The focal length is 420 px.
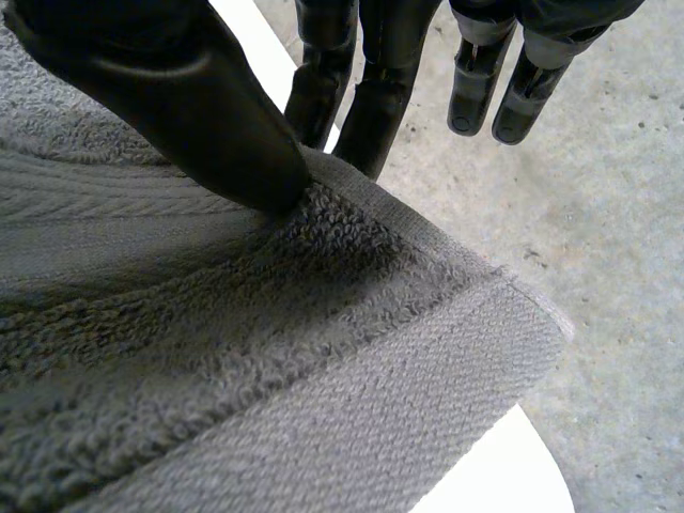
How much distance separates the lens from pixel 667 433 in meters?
0.429

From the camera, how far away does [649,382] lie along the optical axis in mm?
432

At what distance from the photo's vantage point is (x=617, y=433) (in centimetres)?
44.8

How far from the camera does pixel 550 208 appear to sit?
1.503 feet

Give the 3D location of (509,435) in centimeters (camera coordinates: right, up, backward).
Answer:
(16.6, -17.7, -40.5)

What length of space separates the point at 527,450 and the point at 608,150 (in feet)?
1.043

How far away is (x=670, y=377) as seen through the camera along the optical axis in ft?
1.390

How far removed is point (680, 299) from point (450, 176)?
26.3cm

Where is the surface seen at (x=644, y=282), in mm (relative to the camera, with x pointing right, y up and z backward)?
(314, -30, -426)

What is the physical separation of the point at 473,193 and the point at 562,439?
29.7cm

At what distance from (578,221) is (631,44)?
181 millimetres

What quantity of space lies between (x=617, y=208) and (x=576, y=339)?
5.72 inches

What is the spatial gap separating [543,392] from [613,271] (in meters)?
0.155

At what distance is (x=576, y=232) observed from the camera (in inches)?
17.69

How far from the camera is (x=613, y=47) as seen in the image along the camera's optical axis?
0.421 meters

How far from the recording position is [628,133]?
1.384 feet

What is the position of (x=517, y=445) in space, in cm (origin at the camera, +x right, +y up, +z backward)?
(17.6, -18.8, -40.9)

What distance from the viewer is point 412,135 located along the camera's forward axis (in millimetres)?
516
